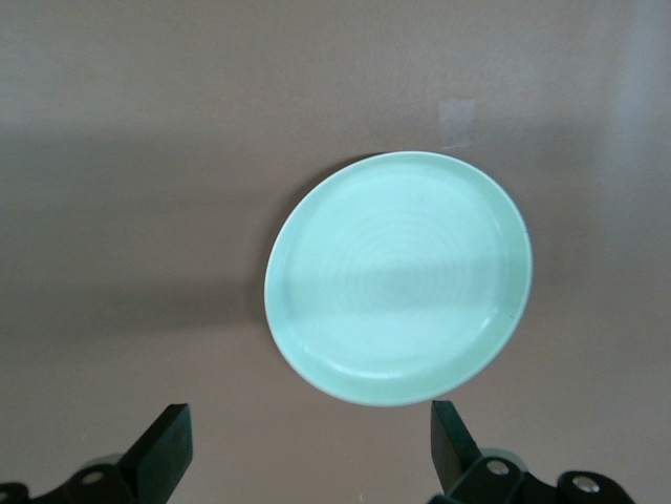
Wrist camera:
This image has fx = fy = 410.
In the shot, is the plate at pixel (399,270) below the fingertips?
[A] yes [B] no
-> [B]
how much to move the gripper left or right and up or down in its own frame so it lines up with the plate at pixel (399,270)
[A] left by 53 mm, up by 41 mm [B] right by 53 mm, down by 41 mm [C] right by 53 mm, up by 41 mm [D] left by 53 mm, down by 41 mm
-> [C]
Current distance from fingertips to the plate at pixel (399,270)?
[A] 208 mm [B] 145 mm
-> [B]
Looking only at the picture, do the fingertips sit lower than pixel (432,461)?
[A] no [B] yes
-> [A]
